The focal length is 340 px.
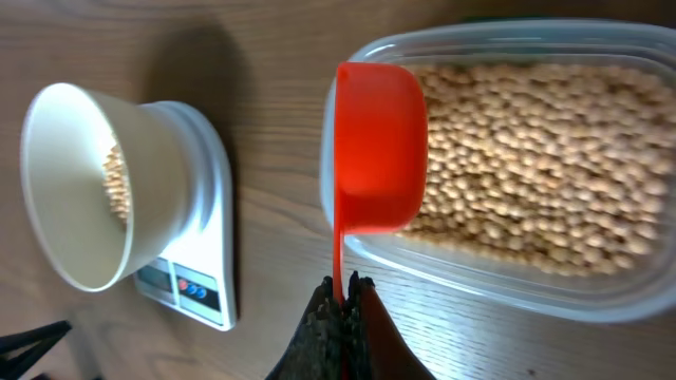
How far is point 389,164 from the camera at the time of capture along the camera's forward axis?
95 millimetres

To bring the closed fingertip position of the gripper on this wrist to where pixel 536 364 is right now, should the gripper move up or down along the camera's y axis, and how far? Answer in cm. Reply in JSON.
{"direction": "down", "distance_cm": 7.7}

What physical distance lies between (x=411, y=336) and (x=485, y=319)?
0.057 meters

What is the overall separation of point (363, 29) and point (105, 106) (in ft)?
0.628

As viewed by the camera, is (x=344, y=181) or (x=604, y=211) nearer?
(x=344, y=181)

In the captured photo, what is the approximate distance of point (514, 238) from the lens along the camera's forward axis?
16.9cm

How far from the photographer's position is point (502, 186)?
0.171 metres

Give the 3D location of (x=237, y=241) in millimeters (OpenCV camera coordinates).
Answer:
(-94, 51, 331)

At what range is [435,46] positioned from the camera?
157 mm

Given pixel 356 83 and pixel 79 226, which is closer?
pixel 356 83

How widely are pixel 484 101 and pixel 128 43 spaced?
384 mm

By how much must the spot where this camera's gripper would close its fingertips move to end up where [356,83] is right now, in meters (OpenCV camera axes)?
(0.006, -0.065, 0.004)

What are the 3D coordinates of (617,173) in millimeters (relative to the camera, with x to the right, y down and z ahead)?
(121, -6, 145)

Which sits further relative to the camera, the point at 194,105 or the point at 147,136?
the point at 194,105

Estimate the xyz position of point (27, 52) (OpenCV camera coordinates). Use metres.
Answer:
(-0.443, -0.196, 0.491)

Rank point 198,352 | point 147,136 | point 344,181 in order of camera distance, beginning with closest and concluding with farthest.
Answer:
point 344,181, point 147,136, point 198,352

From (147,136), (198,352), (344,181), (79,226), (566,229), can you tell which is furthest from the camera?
(198,352)

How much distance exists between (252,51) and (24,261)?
624 millimetres

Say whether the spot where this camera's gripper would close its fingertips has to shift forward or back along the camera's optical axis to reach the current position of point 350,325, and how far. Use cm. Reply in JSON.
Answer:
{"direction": "back", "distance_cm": 2.1}

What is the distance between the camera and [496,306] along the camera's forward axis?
222 millimetres

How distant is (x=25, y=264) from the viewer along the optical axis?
602 mm

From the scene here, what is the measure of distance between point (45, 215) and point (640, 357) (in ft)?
1.518

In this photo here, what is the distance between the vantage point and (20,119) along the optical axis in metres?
0.532

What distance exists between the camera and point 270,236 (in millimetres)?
309

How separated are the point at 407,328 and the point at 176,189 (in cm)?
21.0

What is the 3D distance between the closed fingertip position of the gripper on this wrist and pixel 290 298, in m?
0.226

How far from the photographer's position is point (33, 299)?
0.608 m
